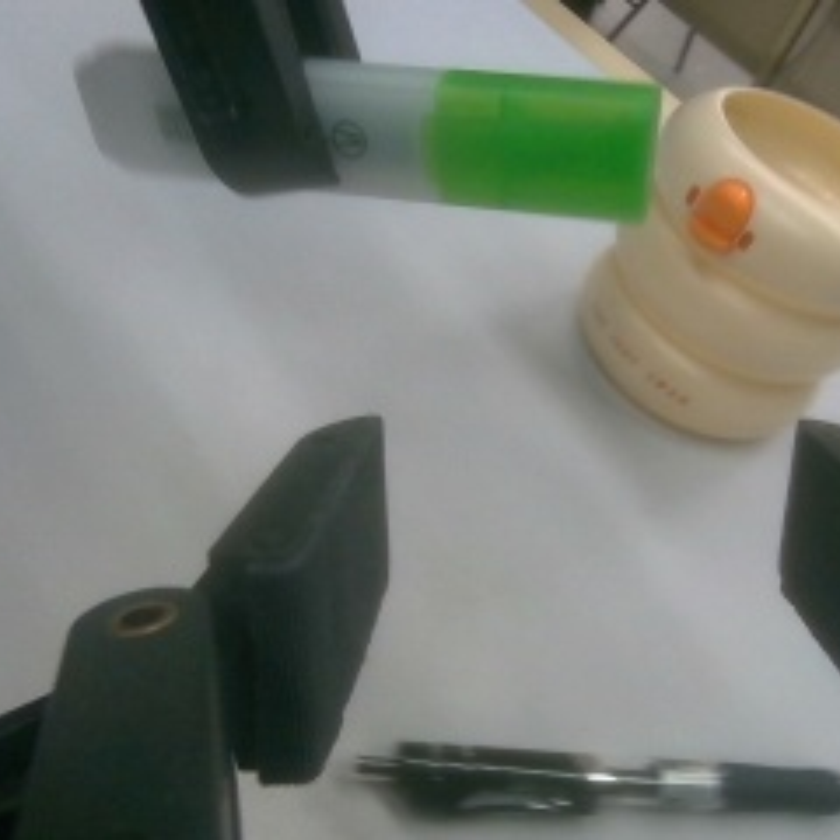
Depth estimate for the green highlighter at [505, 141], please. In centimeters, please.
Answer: 13.3
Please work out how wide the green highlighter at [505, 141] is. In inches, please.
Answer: 0.9
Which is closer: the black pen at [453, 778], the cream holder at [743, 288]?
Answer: black pen
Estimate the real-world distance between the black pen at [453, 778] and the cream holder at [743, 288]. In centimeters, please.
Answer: 16.7
